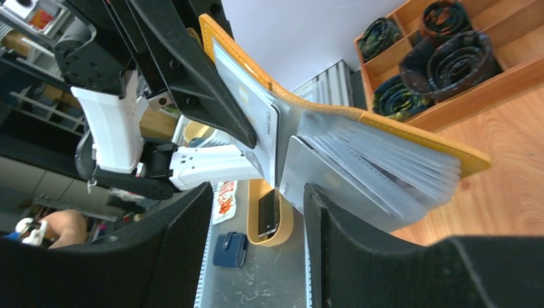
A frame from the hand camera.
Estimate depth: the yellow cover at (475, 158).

About 10.1 cm from the camera.

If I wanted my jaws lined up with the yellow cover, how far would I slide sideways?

I'd say 8.2 cm right.

